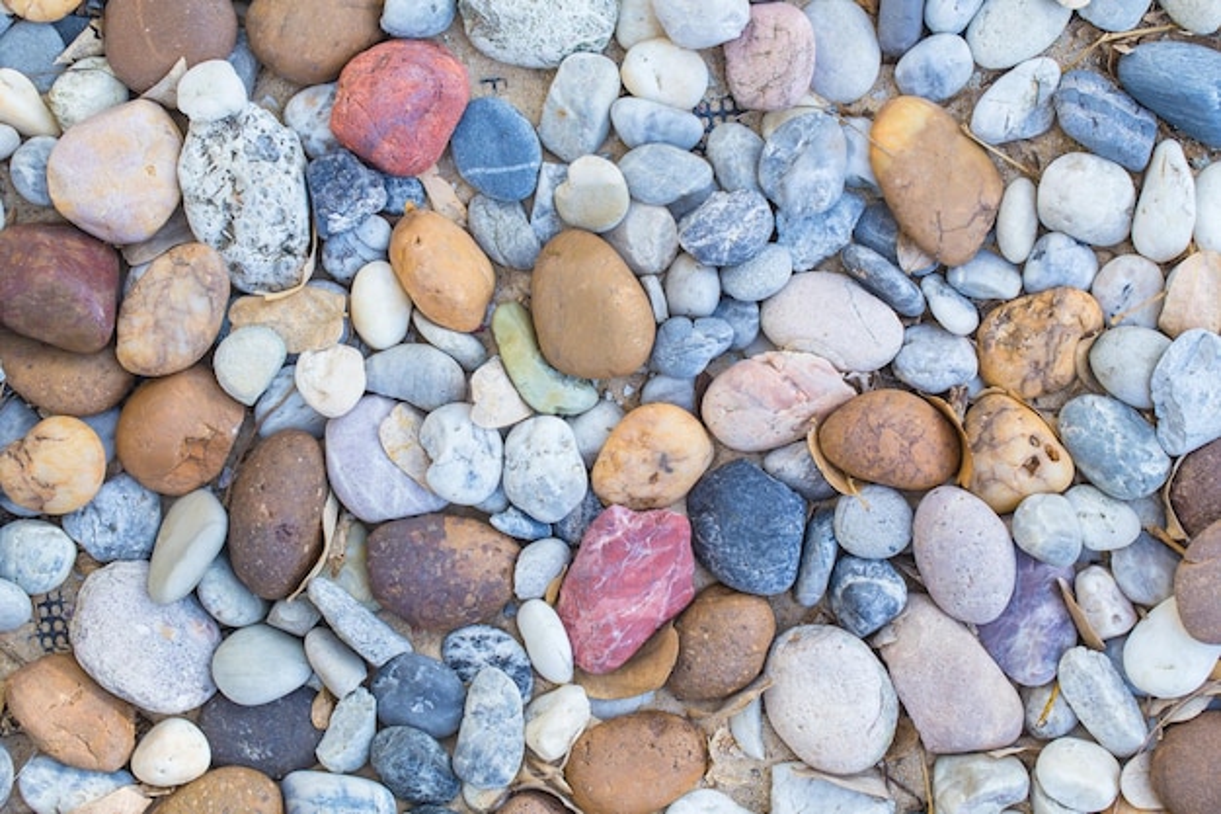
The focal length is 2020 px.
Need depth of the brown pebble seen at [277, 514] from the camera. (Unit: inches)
24.9

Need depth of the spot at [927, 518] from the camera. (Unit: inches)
25.2

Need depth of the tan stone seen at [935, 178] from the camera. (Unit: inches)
25.2

